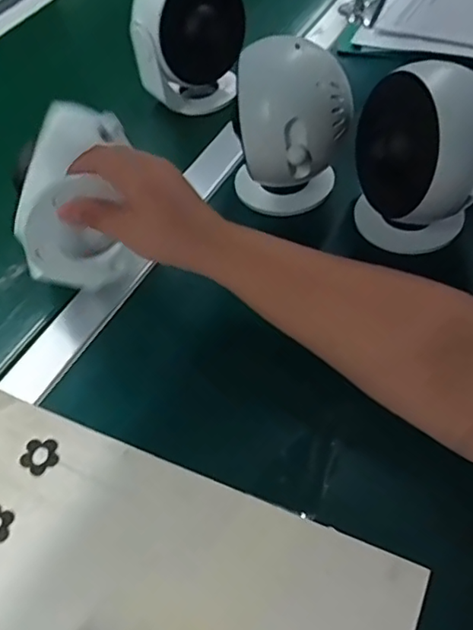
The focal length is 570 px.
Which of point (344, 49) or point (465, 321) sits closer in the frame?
point (465, 321)

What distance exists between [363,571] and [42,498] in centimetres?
21.1

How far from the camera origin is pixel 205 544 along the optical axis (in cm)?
34.1

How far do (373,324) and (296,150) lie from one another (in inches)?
6.74

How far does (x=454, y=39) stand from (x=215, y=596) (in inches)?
25.33

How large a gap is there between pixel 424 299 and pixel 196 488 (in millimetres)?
189

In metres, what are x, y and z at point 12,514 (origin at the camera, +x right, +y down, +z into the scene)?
(-0.146, 0.131, 0.366)

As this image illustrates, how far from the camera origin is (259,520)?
0.347 meters

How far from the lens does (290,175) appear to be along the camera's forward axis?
0.482 m

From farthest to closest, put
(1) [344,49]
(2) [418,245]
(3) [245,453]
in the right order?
(1) [344,49] > (2) [418,245] > (3) [245,453]

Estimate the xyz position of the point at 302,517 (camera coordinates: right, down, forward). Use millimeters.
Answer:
(41, 127, 346)

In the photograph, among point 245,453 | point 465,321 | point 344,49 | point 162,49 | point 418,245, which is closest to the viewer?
point 465,321

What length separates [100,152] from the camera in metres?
0.395

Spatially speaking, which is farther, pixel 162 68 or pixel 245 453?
pixel 162 68

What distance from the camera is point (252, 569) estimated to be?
0.329 meters

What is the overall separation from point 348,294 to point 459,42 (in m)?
0.451

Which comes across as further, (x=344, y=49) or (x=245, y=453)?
(x=344, y=49)

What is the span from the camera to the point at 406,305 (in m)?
0.352

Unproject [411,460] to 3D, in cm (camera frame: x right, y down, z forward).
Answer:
(11.1, 9.3, 35.5)

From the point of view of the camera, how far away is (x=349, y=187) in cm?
54.1

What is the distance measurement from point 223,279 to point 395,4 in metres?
0.548

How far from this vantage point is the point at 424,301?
34.9 centimetres

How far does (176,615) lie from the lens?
0.315m
